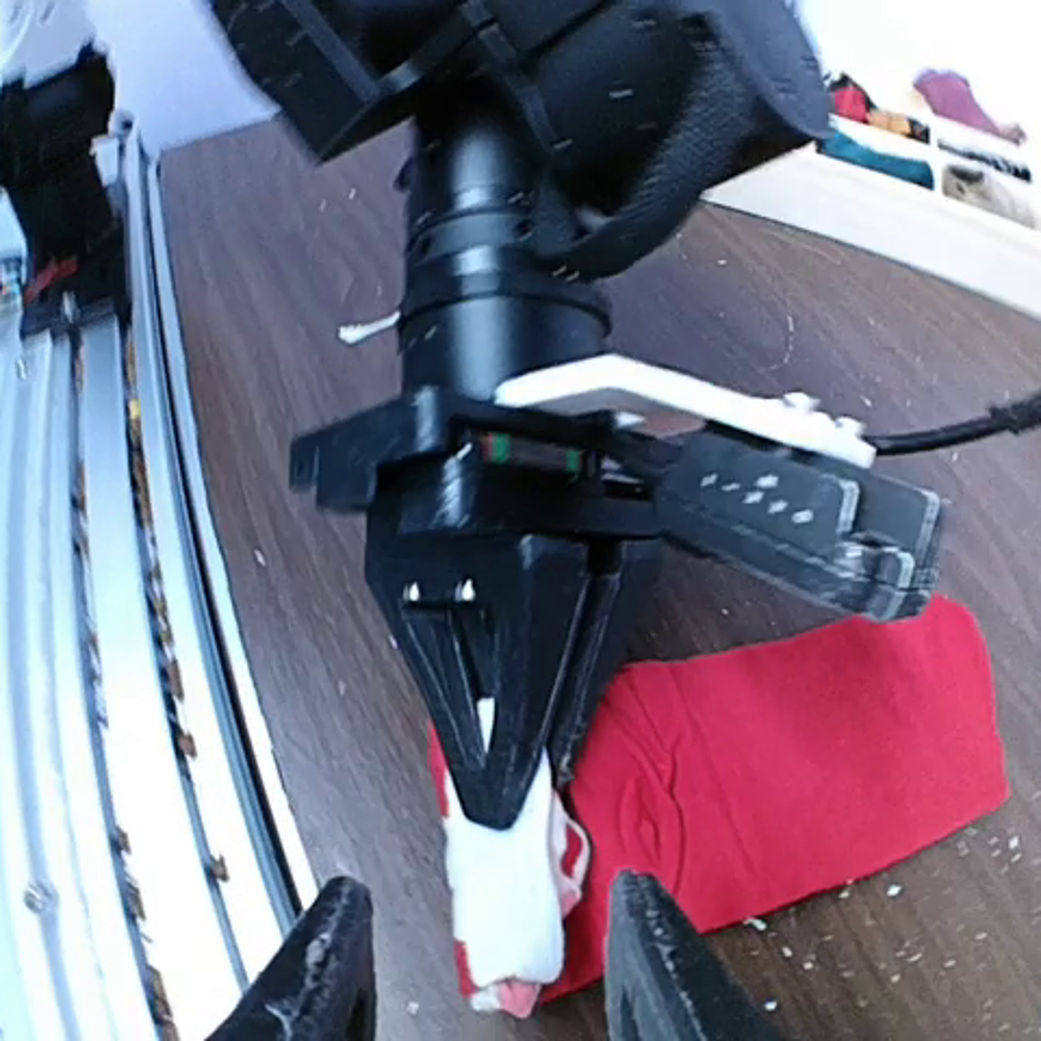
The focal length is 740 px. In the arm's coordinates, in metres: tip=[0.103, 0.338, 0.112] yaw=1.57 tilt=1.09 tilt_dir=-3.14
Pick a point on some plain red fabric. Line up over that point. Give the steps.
Plain red fabric: pixel (766, 775)
Where the gripper would land: (498, 955)
Gap right in the picture ≈ 0.082 m
Gap up in the picture ≈ 0.049 m
Picture right, in the arm's axes = (cos(yaw), sin(yaw)) = (cos(1.57), sin(1.57)) = (0.001, 1.000)
Picture up, in the arm's axes = (-sin(yaw), cos(yaw)) = (-1.000, 0.001)
Move = gap right * picture right + gap up * picture up = 0.082 * (0.001, 1.000) + 0.049 * (-1.000, 0.001) = (-0.049, 0.082) m
New position = tip + move = (0.103, 0.338) + (-0.049, 0.082) = (0.054, 0.420) m
Distance to move = sqrt((-0.049)^2 + 0.082^2) = 0.096 m
Already lined up (within 0.02 m)? 0.096 >= 0.02, so no
